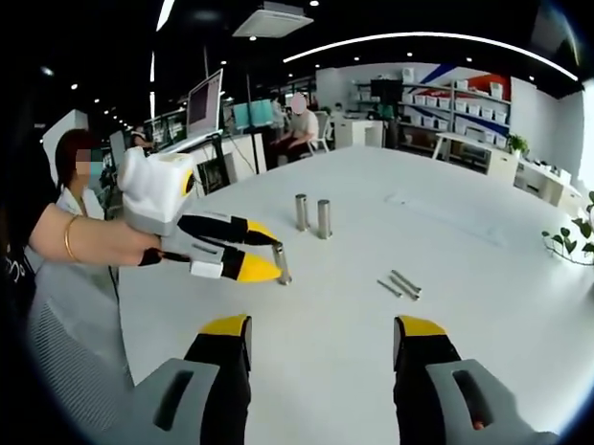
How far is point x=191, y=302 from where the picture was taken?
It's roughly 23.9 cm from the lens.
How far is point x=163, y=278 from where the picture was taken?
It's roughly 28.2 cm from the lens.
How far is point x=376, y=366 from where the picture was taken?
It's roughly 15.0 cm from the lens.
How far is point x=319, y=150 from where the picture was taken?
It's roughly 263.8 cm from the lens.
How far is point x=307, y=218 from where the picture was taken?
It's roughly 36.0 cm from the lens.
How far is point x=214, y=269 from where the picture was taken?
It's roughly 17.7 cm from the lens.
